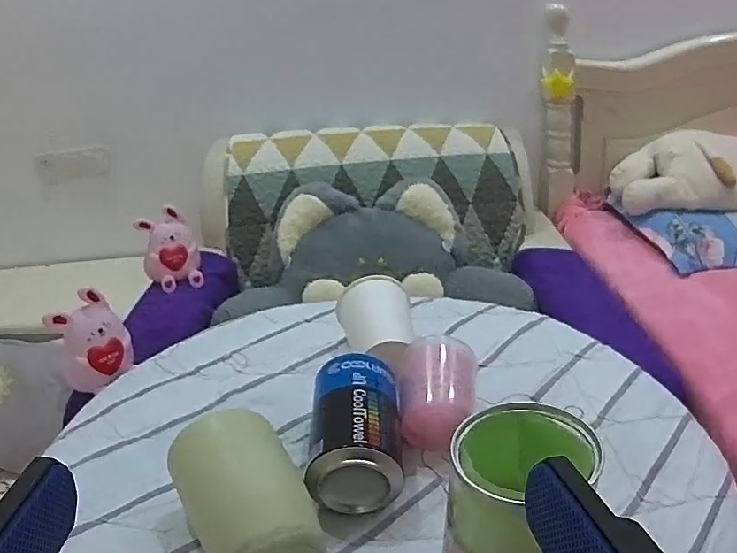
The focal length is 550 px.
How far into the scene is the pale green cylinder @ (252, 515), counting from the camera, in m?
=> About 0.28 m.
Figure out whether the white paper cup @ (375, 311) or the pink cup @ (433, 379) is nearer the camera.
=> The pink cup.
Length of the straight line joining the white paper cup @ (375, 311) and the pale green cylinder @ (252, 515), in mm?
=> About 247 mm.
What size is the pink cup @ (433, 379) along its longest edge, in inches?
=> About 3 in.
